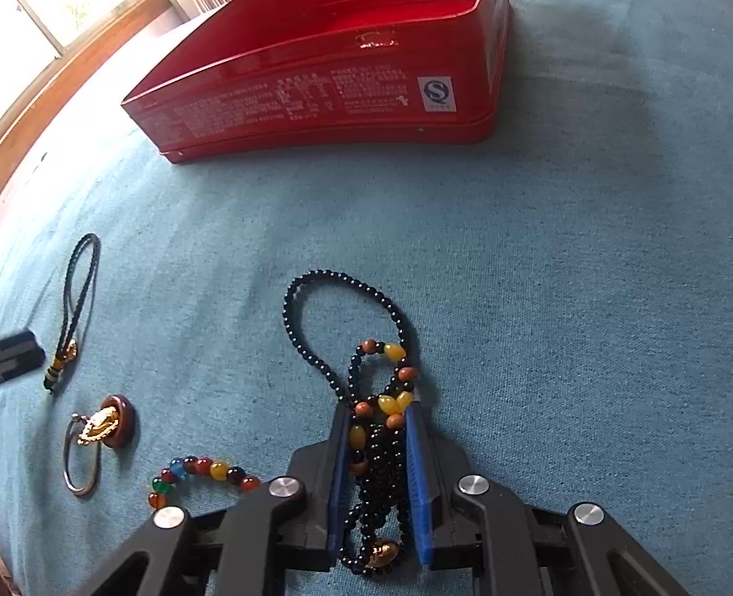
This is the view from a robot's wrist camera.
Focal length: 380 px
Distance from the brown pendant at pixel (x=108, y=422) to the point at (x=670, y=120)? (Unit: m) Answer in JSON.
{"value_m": 0.342}
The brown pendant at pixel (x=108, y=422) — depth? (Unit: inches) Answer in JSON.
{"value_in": 6.1}
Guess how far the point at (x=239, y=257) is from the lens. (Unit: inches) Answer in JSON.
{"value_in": 7.2}
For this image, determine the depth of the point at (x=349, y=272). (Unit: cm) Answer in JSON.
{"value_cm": 15.8}
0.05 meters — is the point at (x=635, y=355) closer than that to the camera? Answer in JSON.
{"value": false}
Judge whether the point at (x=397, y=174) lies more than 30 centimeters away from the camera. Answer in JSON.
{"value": false}
